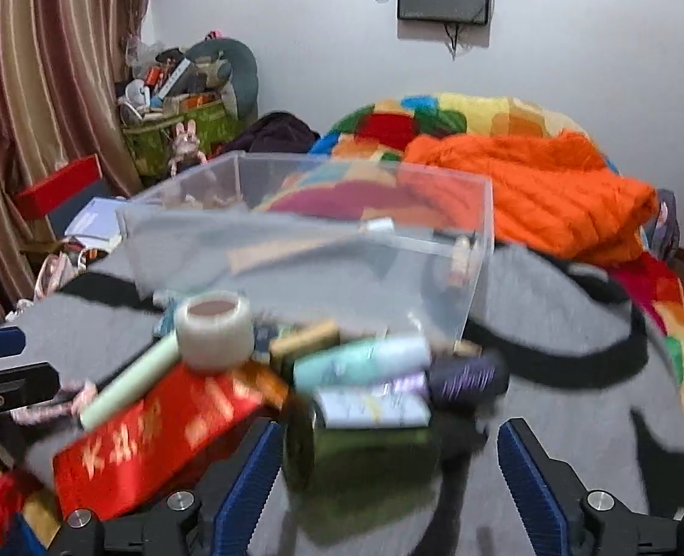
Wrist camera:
1. Depth estimate for the point at (620,339), please.
~22 cm
2. How far from the point at (619,134) is the point at (389,492)?
~193 cm
3. The tape roll near (215,323) to the point at (237,435), how far?
~5 cm
4. what depth is the red packet near (151,438) at
~15 cm
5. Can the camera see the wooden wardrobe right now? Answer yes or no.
No
